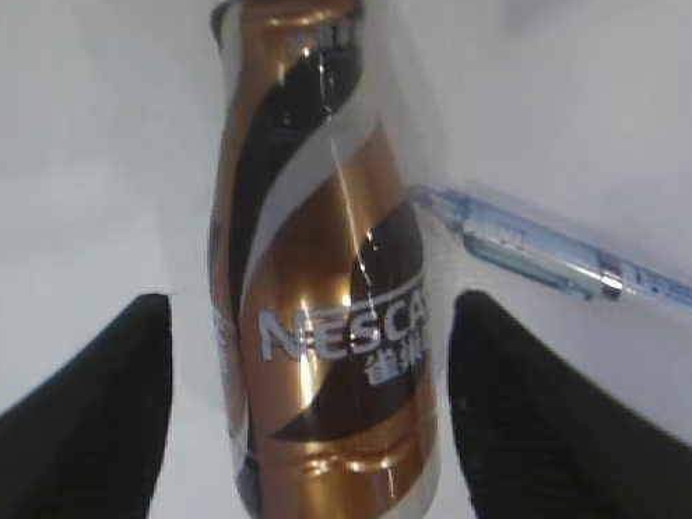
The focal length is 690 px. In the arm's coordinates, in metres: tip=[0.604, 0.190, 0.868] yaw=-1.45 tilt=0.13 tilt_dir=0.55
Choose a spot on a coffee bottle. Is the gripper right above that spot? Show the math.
Coffee bottle: at (319, 269)
Spot straight below the gripper: (318, 264)
Error right in the picture ≈ 0.000 m
Error up in the picture ≈ -0.001 m
Picture right, in the arm's axes = (cos(yaw), sin(yaw)) = (cos(-1.45), sin(-1.45)) = (0.121, -0.993)
Picture up, in the arm's axes = (-sin(yaw), cos(yaw)) = (0.993, 0.121)
Move = error right × picture right + error up × picture up = 0.000 × (0.121, -0.993) + (-0.001) × (0.993, 0.121) = (-0.001, 0.000) m
Goal = tip + move = (0.604, 0.190) + (-0.001, 0.000) = (0.603, 0.190) m
Distance to move = √((-0.001)² + 0.000²) = 0.001 m
Lined up (within 0.02 m)? 0.001 < 0.02, so yes
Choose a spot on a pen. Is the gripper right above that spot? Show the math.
Pen: at (592, 269)
Spot straight below the gripper: (318, 264)
Error right in the picture ≈ 0.078 m
Error up in the picture ≈ -0.019 m
Picture right, in the arm's axes = (cos(yaw), sin(yaw)) = (cos(-1.45), sin(-1.45)) = (0.121, -0.993)
Picture up, in the arm's axes = (-sin(yaw), cos(yaw)) = (0.993, 0.121)
Move = error right × picture right + error up × picture up = 0.078 × (0.121, -0.993) + (-0.019) × (0.993, 0.121) = (-0.009, -0.080) m
Goal = tip + move = (0.604, 0.190) + (-0.009, -0.080) = (0.595, 0.110) m
Distance to move = √((-0.009)² + (-0.080)²) = 0.081 m
Lined up (within 0.02 m)? 0.081 ≥ 0.02, so no
